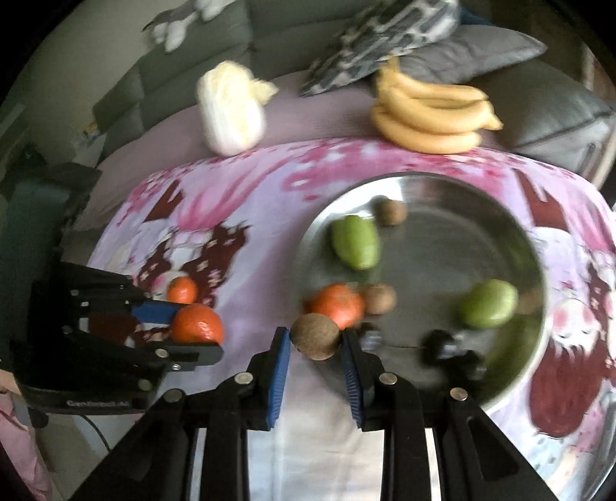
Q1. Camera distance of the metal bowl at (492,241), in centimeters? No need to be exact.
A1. 19 cm

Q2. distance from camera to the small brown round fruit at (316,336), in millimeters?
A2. 116 mm

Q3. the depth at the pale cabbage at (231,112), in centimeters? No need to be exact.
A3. 32 cm

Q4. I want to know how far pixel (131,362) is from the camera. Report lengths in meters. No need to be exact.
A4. 0.09 m

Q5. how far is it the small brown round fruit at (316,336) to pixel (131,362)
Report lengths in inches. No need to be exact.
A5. 4 in

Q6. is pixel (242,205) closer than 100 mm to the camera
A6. nope

